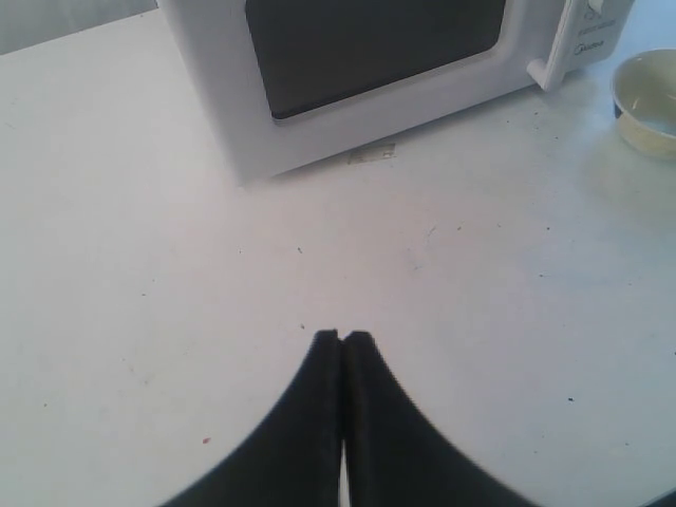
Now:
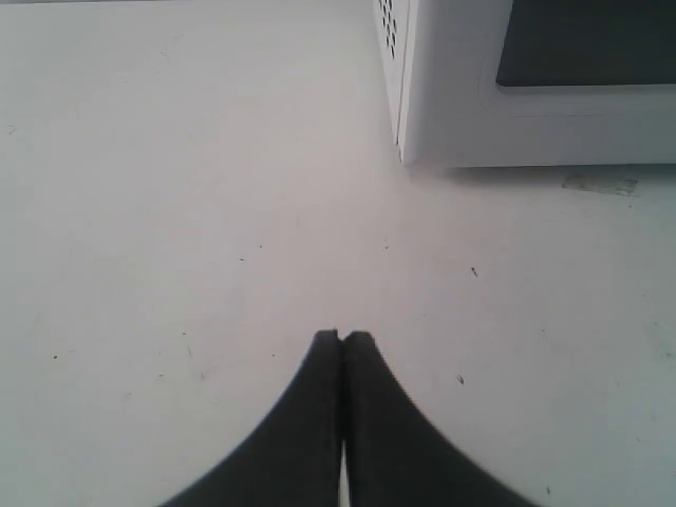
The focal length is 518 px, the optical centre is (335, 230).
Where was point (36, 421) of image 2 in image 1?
[54, 444]
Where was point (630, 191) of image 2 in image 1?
[391, 153]
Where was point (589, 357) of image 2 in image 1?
[370, 287]
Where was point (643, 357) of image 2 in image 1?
[399, 276]
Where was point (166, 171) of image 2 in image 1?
[62, 240]
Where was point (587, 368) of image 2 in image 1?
[369, 294]
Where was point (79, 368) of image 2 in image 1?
[66, 404]
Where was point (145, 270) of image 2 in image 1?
[80, 325]
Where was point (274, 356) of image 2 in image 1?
[185, 353]
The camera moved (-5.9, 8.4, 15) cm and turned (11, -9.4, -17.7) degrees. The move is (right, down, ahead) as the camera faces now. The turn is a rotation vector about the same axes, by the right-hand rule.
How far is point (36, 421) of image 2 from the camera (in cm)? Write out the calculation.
Match in image 1: (54, 444)
Lens distortion: small
Corrected for the turn = (54, 444) rotated by (-11, 9.4, 17.7) degrees = (72, 459)
Shift in y = 459 - 421 = 38 px
Pixels from centre = 459 - 230 = 229 px
Depth = (focal length · move down - pixels from centre · move ahead) / shift = (518 · 8.4 - 229 · 15) / 38 = (4351.2 - 3435) / 38 = 916.2 / 38 = 24.1 cm
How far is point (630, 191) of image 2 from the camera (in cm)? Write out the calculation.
Match in image 1: (391, 153)
Lens distortion: small
Corrected for the turn = (391, 153) rotated by (-11, 9.4, 17.7) degrees = (484, 285)
Shift in x = 484 - 630 = -146 px
Pixels from centre = 484 - 335 = 149 px
Depth = (focal length · move right - pixels from centre · move ahead) / shift = (518 · (-5.9) - 149 · 15) / (-146) = (-3056.2 - 2235) / (-146) = -5291.2 / (-146) = 36.2 cm
